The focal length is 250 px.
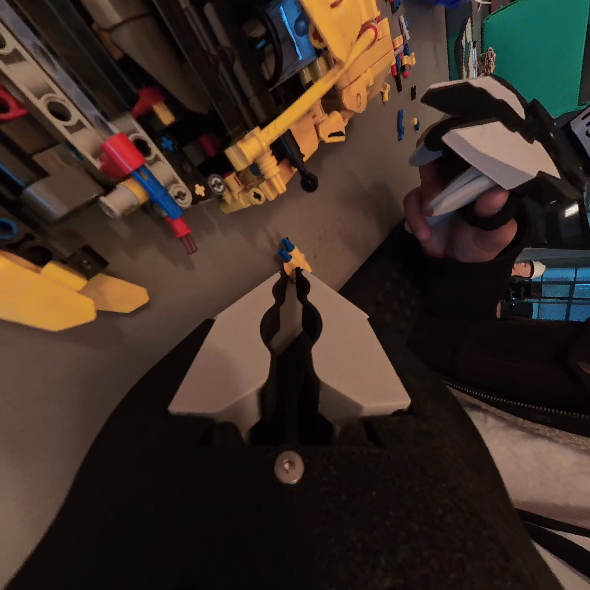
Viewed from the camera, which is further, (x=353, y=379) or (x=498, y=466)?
(x=498, y=466)

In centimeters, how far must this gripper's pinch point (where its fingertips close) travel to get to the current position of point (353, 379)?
9.1

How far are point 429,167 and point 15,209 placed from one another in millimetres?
255

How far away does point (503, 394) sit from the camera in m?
0.239

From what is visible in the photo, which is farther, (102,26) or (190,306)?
(190,306)

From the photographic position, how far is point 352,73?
126 millimetres

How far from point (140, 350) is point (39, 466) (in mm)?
43

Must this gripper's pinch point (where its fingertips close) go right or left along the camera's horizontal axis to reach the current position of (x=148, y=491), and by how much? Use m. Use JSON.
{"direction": "left", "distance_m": 0.027}

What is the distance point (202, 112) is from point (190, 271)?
0.064 meters

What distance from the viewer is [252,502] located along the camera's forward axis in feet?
0.147

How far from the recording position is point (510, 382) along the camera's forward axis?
0.242m

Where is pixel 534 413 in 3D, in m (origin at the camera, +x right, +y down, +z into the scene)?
(0.212, 0.105, 0.219)

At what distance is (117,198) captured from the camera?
0.231 feet

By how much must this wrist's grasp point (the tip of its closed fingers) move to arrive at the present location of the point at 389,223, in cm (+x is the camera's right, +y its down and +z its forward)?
(11.1, -6.9, 13.9)

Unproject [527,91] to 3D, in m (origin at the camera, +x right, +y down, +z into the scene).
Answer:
(0.841, -0.736, 0.895)

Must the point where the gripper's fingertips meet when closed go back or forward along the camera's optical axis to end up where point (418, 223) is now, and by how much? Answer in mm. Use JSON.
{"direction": "forward", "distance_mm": 80}

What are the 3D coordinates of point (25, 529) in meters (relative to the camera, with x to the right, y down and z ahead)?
(-0.084, 0.073, 0.077)

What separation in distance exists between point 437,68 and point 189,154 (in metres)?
0.563

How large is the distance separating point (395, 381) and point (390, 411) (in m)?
0.010

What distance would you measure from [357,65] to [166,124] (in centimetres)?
10.8

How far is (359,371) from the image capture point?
74 mm

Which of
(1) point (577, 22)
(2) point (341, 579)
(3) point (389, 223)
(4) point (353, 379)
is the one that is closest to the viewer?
(2) point (341, 579)

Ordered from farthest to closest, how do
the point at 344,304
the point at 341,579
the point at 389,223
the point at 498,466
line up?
the point at 389,223, the point at 498,466, the point at 344,304, the point at 341,579

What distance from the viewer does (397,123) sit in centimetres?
30.1

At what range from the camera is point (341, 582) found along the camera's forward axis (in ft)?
0.121

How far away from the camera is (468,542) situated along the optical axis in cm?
4.1

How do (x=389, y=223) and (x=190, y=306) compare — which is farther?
(x=389, y=223)
